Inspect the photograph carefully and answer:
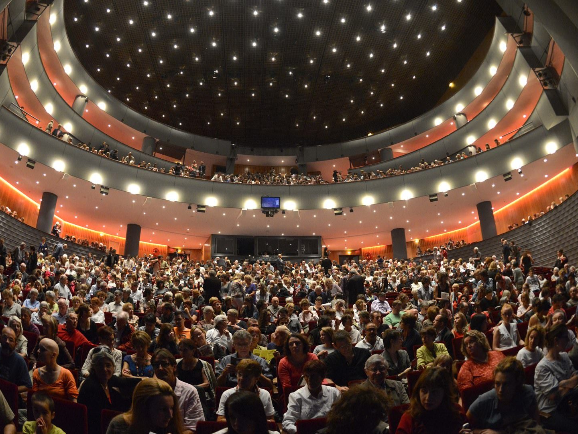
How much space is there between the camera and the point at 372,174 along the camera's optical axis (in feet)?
69.9

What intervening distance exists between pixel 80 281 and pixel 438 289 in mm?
8314

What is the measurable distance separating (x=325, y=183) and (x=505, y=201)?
27.1 ft

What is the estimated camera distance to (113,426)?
2359mm

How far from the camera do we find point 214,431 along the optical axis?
2.76m

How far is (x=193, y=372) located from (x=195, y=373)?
0.07 feet

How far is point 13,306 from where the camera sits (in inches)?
248

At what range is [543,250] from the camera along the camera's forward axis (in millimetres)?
14539

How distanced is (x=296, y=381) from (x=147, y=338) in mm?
1448

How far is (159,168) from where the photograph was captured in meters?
22.0

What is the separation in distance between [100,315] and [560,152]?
15.5 m

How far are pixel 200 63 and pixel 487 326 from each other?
801 inches

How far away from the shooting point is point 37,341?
4755 millimetres

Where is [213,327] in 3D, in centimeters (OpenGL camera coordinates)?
(-102, -150, -580)

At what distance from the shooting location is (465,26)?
65.8 ft

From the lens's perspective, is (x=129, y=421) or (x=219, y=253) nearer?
(x=129, y=421)

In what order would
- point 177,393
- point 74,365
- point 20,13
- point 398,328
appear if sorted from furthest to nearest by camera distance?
point 20,13
point 398,328
point 74,365
point 177,393

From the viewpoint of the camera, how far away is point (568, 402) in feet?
10.1

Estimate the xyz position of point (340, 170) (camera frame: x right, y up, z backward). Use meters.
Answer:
(3.21, 2.90, -26.73)

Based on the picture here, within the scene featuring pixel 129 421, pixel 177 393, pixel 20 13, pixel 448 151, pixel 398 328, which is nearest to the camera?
pixel 129 421

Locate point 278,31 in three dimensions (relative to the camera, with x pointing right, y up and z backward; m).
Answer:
(-0.49, 8.87, -20.54)

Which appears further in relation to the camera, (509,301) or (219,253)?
(219,253)
